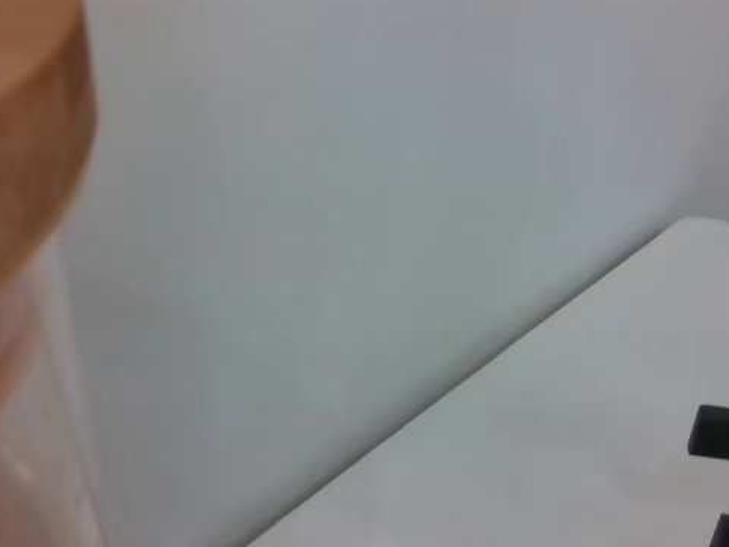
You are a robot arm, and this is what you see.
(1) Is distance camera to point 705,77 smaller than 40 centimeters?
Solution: No
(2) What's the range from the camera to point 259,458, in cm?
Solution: 46.4 centimeters from the camera.
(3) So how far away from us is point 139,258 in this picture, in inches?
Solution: Its depth is about 13.8 inches.
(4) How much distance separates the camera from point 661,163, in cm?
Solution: Roughly 69.0 centimeters from the viewpoint.
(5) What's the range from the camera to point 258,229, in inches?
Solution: Estimated at 15.5 inches.
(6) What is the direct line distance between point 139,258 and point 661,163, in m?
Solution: ~0.462 meters
